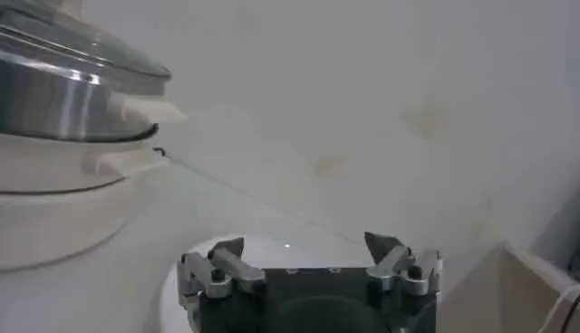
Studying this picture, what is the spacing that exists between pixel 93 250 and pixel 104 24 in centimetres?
52.7

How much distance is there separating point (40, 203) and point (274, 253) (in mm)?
318

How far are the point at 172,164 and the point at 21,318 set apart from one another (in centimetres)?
43.9

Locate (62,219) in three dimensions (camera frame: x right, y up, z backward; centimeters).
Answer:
(-22.7, -4.6, -29.1)

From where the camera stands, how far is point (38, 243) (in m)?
0.286

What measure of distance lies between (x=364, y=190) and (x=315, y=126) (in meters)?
0.171

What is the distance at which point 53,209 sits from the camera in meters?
0.279

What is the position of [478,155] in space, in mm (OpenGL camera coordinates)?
(366, 34, -592)

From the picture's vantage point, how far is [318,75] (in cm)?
59.9

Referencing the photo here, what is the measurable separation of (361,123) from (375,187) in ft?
0.455

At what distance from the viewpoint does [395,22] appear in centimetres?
55.9

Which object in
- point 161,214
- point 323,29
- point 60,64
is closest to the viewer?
point 60,64

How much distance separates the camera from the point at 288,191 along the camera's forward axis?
662 mm

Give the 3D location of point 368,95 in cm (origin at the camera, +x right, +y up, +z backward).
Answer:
(14.8, 15.2, -59.4)

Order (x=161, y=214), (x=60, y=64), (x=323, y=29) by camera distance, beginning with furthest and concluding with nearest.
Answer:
(x=323, y=29) > (x=161, y=214) > (x=60, y=64)

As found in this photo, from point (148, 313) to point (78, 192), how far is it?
14.0 cm

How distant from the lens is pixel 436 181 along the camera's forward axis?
61.4 centimetres

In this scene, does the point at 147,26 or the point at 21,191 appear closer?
the point at 21,191

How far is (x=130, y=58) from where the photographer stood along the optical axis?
11.92 inches

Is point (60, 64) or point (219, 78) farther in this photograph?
point (219, 78)

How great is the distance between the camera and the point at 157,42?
643 millimetres

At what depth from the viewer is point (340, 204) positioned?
25.69 inches

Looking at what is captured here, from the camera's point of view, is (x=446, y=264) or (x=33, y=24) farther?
(x=446, y=264)
